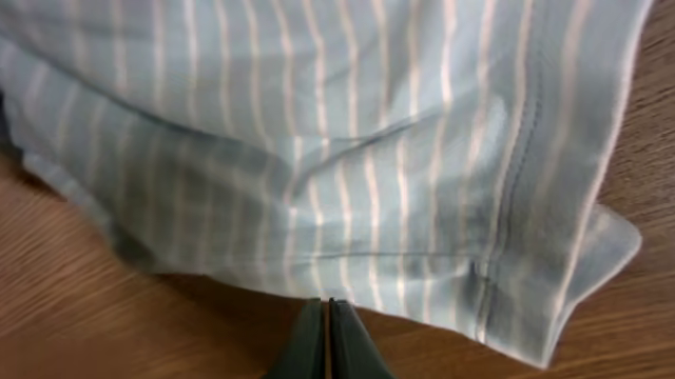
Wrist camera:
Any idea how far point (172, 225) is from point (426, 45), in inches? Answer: About 4.7 in.
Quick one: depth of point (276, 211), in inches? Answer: About 5.1 in.
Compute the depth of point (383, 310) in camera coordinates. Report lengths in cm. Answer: About 13.1 cm.
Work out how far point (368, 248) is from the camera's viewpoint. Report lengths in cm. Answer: About 12.8 cm.
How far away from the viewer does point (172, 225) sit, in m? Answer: About 0.144 m.
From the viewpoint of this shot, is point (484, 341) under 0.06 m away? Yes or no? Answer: No.
